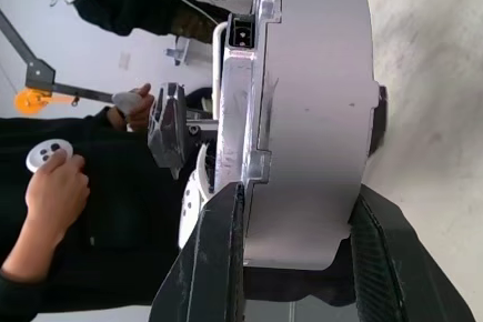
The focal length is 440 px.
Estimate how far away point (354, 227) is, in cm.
9.4
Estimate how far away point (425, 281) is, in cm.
7.1
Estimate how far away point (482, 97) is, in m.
0.223
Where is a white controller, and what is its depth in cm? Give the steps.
Pixel: (48, 157)
Endpoints: (25, 162), (69, 143)
Size in the image = √((69 − 25)² + (162 − 143)²) = 48 px
Actual size ≈ 7.4 cm
Distance from the camera = focal length × actual size ÷ size in the image = 440 × 7.4 ÷ 48 = 67.8 cm
